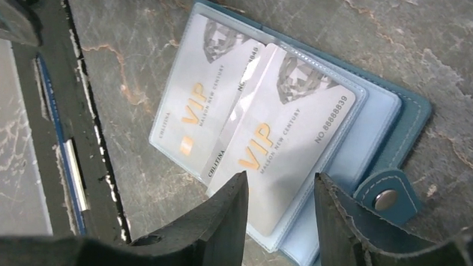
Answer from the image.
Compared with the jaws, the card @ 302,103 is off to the right.
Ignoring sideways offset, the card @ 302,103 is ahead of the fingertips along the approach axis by 1.2 inches.
